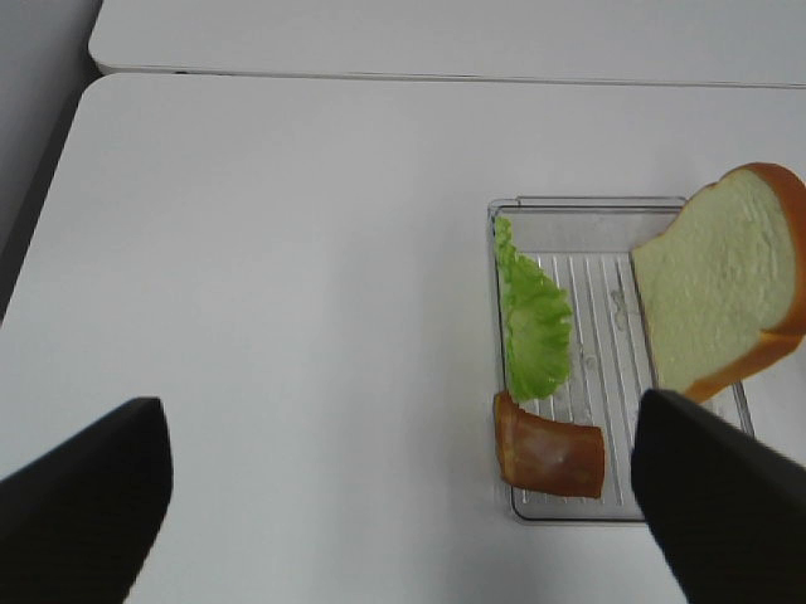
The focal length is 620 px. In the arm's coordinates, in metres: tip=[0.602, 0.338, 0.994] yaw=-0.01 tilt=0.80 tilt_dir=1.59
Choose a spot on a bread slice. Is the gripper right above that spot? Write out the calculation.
Bread slice: at (720, 279)
Going straight down, the gripper lands at: (402, 522)
Offset right in the image ≈ 0.170 m
Offset up in the image ≈ 0.119 m
Image right, in the arm's axes = (cos(yaw), sin(yaw)) = (cos(-0.01), sin(-0.01)) = (1.000, -0.010)
Image up, in the arm's axes = (-sin(yaw), cos(yaw)) = (0.010, 1.000)
Move = offset right × image right + offset up × image up = 0.170 × (1.000, -0.010) + 0.119 × (0.010, 1.000) = (0.171, 0.117) m
Goal = tip + move = (0.602, 0.338) + (0.171, 0.117) = (0.773, 0.455) m
Length of the move = √(0.171² + 0.117²) = 0.207 m
Lined up (within 0.02 m)? 0.207 ≥ 0.02, so no
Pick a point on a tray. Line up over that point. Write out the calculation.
Tray: at (581, 238)
Going straight down, the gripper lands at: (402, 522)
Offset right in the image ≈ 0.123 m
Offset up in the image ≈ 0.183 m
Image right, in the arm's axes = (cos(yaw), sin(yaw)) = (cos(-0.01), sin(-0.01)) = (1.000, -0.010)
Image up, in the arm's axes = (-sin(yaw), cos(yaw)) = (0.010, 1.000)
Move = offset right × image right + offset up × image up = 0.123 × (1.000, -0.010) + 0.183 × (0.010, 1.000) = (0.125, 0.182) m
Goal = tip + move = (0.602, 0.338) + (0.125, 0.182) = (0.727, 0.520) m
Length of the move = √(0.125² + 0.182²) = 0.221 m
Lined up to begin with (within 0.02 m)? 0.221 ≥ 0.02, so no
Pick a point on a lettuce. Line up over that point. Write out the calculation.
Lettuce: at (535, 311)
Going straight down, the gripper lands at: (402, 522)
Offset right in the image ≈ 0.088 m
Offset up in the image ≈ 0.130 m
Image right, in the arm's axes = (cos(yaw), sin(yaw)) = (cos(-0.01), sin(-0.01)) = (1.000, -0.010)
Image up, in the arm's axes = (-sin(yaw), cos(yaw)) = (0.010, 1.000)
Move = offset right × image right + offset up × image up = 0.088 × (1.000, -0.010) + 0.130 × (0.010, 1.000) = (0.089, 0.129) m
Goal = tip + move = (0.602, 0.338) + (0.089, 0.129) = (0.691, 0.467) m
Length of the move = √(0.089² + 0.129²) = 0.157 m
Lined up to begin with (within 0.02 m)? 0.157 ≥ 0.02, so no
